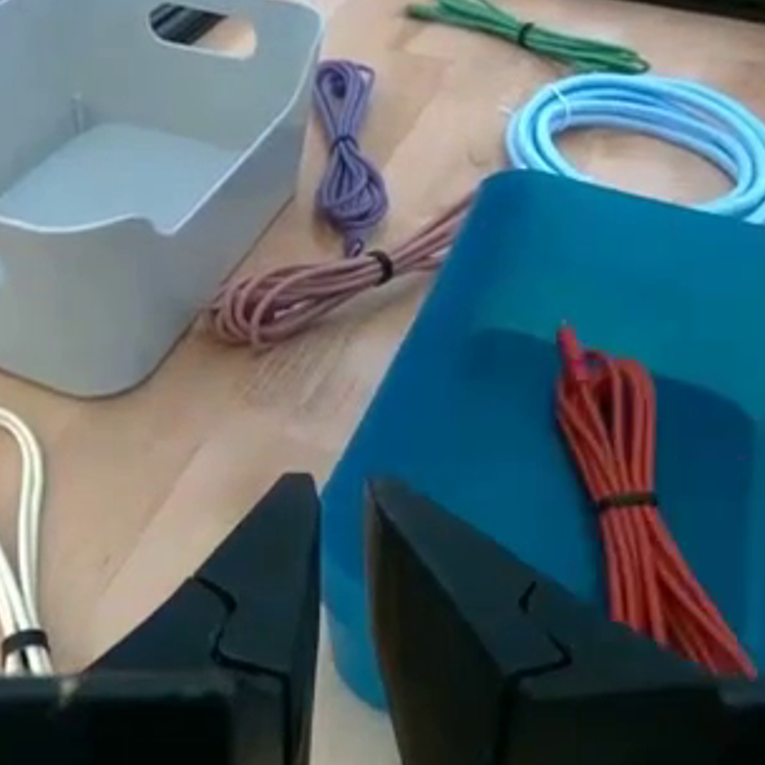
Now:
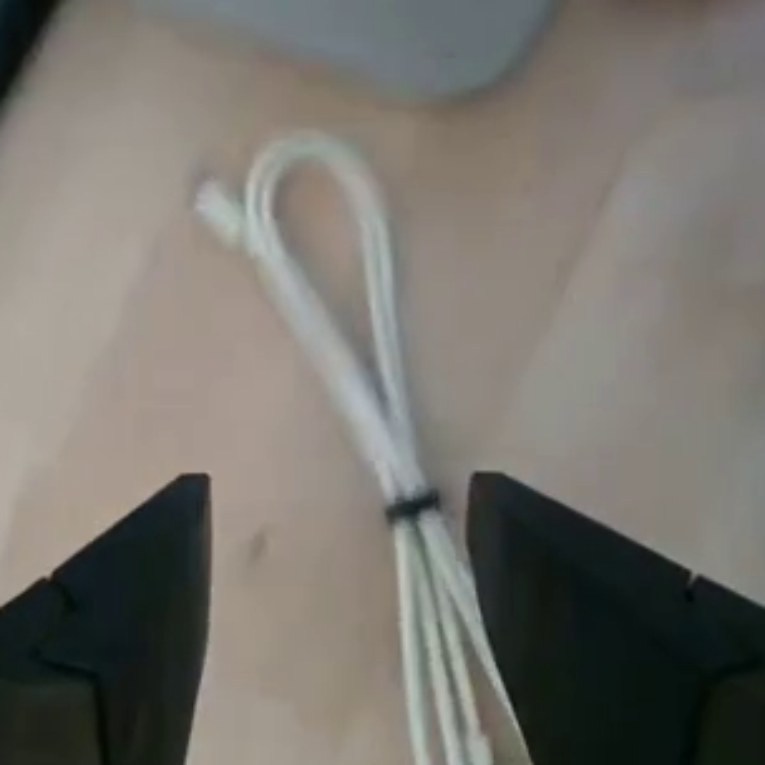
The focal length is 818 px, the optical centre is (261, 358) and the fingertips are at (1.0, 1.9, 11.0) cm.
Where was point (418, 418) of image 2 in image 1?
[42, 588]
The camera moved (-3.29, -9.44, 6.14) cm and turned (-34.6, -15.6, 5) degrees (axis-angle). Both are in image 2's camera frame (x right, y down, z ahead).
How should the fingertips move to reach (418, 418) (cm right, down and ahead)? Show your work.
In image 1: (42, 588)
Lens distortion: small
Corrected for the turn = (42, 588) rotated by (34.6, 15.6, -5) degrees = (273, 84)
Parallax in y = 84 − 418 = -334 px
Pixels from centre = 84 − 358 = -274 px
Depth = (focal length × move down − pixels from centre × move ahead) / parallax = (818 × (-9.44) − (-274) × 6.14) / (-334) = (-7721.92 − (-1682.36)) / (-334) = -6039.56 / (-334) = 18.1 cm
Right of the camera = (x − centre x) × depth / focal length = (418 − 261) × 18.1 / 818 = 3.5 cm
Down from the camera = (y − centre y) × depth / focal length = (418 − 358) × 18.1 / 818 = 1.3 cm
From the fingertips = (right, down, depth) − fingertips = (3.5, 1.3, 18.1) − (1.0, 1.9, 11.0) = (2.5, -0.6, 7.1) cm
Is that point where the fingertips would close? no
